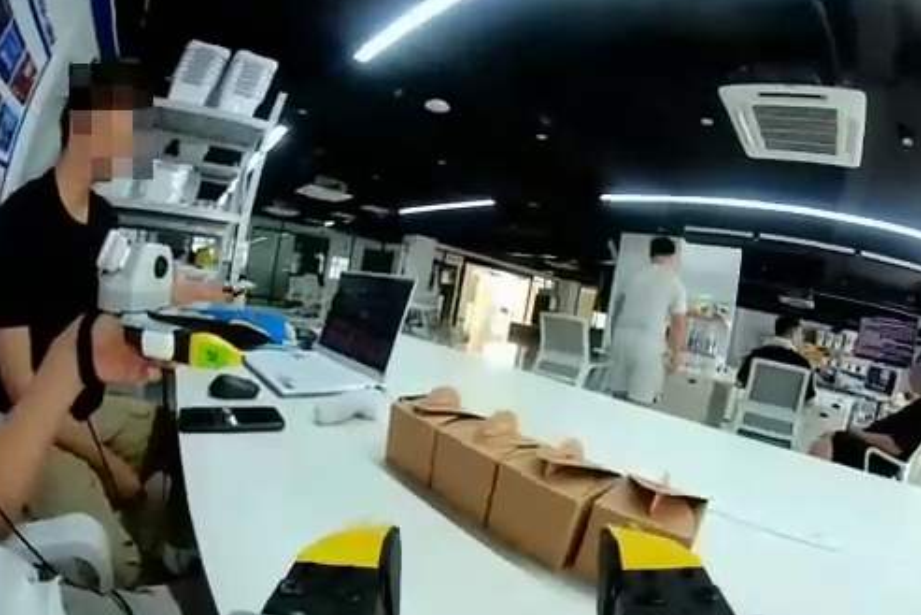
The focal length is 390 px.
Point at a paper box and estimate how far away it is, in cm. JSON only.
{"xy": [473, 443], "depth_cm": 41.8}
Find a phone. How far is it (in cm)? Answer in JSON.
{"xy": [253, 419], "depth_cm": 50.0}
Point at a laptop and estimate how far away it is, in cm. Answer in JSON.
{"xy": [348, 359], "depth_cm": 92.8}
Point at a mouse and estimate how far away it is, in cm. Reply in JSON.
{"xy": [226, 384], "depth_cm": 57.5}
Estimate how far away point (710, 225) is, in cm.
456.4
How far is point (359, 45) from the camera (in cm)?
201.2
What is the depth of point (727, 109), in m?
1.785
